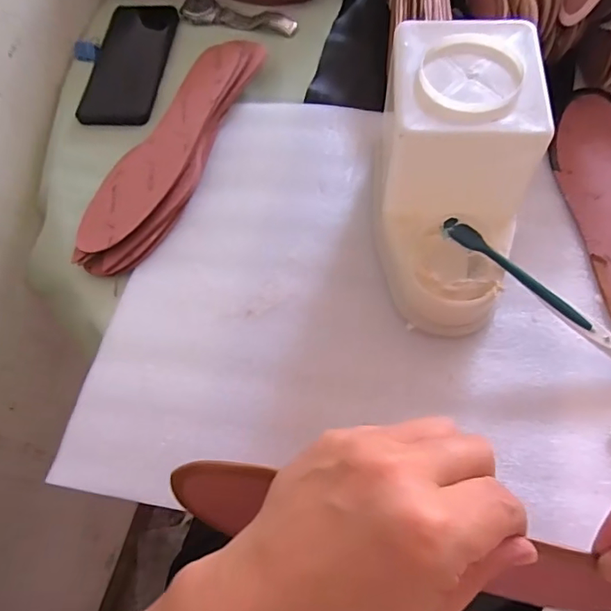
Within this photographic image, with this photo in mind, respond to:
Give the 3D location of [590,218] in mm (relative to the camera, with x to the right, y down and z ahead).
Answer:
(233, -70, 398)

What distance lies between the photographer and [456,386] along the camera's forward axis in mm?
343

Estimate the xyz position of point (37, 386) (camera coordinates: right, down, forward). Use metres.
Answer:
(-0.328, 0.102, 0.603)

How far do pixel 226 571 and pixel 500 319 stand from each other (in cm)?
26.5

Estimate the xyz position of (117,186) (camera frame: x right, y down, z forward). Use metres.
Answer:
(-0.171, -0.106, 0.455)

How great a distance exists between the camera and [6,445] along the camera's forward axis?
590 millimetres

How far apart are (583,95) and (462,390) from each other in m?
0.324

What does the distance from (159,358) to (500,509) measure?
0.263 m

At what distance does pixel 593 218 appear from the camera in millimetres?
397

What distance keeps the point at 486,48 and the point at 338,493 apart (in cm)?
30.4

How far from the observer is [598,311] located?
364 millimetres

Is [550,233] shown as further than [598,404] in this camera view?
Yes

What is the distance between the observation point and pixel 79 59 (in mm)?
551

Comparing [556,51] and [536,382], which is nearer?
[536,382]

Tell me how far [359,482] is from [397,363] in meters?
0.173

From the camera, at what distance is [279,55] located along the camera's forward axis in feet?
1.735

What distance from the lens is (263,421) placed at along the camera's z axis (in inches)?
13.42

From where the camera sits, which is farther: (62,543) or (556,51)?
(62,543)

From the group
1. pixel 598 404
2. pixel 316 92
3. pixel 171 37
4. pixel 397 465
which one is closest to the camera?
pixel 397 465

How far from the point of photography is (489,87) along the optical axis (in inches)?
12.47

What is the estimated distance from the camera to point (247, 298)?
388 mm

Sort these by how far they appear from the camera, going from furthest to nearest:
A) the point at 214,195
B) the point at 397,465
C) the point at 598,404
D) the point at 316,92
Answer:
the point at 316,92
the point at 214,195
the point at 598,404
the point at 397,465

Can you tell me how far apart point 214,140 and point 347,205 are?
14.6 cm
